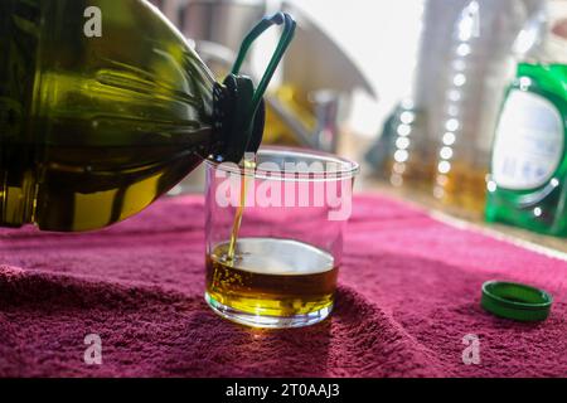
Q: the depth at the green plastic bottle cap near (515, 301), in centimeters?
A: approximately 55.3 cm
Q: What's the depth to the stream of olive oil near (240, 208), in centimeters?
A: approximately 53.3 cm
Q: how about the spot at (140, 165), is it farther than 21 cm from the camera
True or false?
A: true
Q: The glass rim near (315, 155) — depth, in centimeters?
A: approximately 55.5 cm
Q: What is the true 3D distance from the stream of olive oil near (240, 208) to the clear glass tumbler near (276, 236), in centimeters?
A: approximately 3.7 cm
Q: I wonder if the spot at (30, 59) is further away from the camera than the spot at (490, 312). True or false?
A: false
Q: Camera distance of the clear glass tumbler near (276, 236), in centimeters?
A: approximately 56.0 cm
